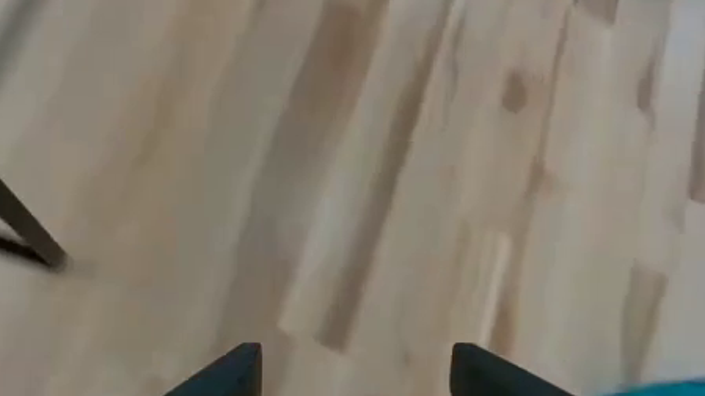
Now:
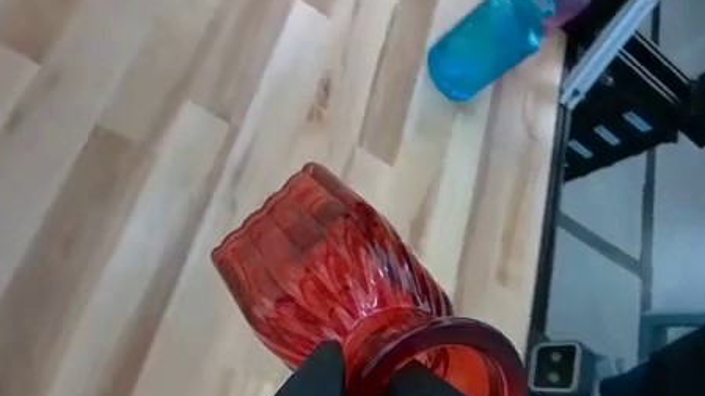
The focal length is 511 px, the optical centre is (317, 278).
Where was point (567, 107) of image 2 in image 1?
out of view
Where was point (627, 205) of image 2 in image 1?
out of view
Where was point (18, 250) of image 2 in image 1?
[275, 110]
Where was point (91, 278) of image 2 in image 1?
[337, 135]
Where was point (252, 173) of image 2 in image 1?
[469, 37]
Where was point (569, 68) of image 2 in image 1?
out of view
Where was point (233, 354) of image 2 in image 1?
[469, 207]
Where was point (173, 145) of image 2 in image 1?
[395, 14]
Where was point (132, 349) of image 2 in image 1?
[378, 198]
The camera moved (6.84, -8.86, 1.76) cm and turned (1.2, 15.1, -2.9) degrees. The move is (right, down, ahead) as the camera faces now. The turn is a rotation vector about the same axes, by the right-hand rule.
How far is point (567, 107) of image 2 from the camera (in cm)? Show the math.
In image 1: out of view, so can't triangulate
Depth ~ 58.5 cm
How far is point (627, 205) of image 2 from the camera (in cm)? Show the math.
In image 1: out of view, so can't triangulate
Depth ~ 211.0 cm
